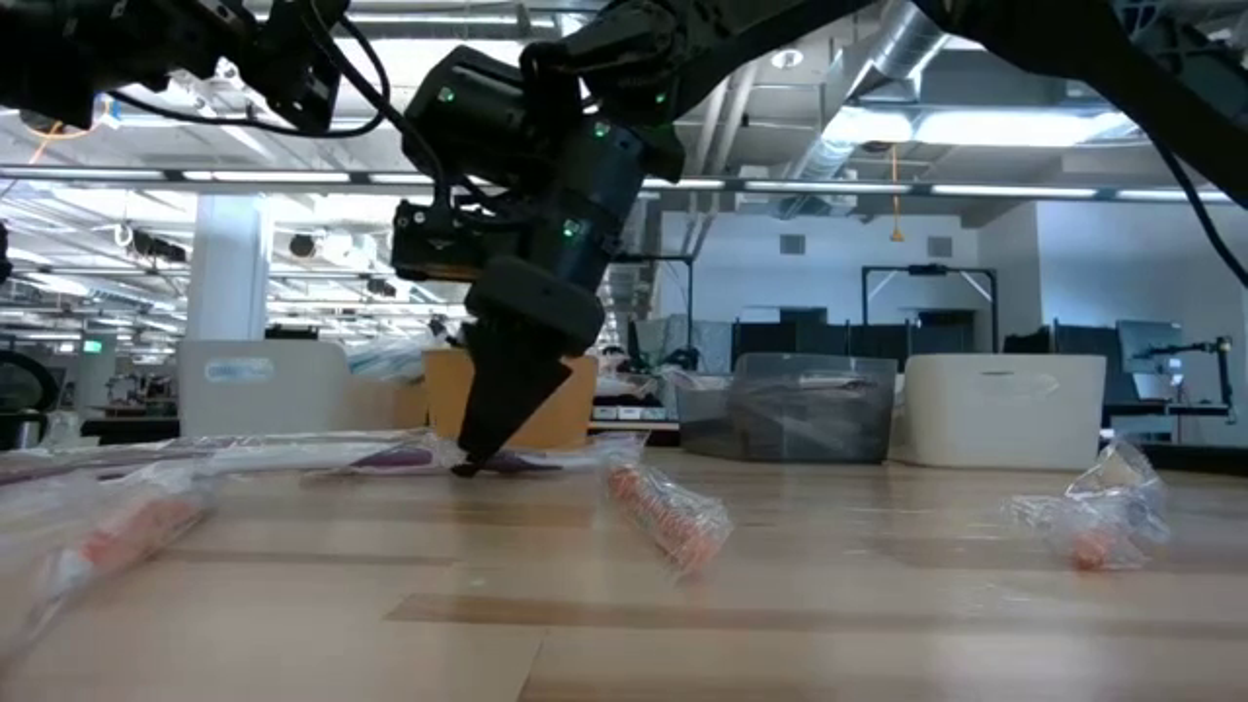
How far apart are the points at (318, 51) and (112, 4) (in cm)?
11.1
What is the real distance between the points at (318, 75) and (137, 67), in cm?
10.1
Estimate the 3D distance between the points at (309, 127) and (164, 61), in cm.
7.8
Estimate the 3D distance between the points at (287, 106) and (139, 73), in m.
0.078
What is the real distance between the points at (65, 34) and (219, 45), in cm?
8.1
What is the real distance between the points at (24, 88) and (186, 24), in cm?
12.1
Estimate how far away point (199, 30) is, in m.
0.349
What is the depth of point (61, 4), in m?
0.346
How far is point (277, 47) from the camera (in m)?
0.356
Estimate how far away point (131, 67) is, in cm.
36.3
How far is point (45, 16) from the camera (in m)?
0.352
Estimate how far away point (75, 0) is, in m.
0.341
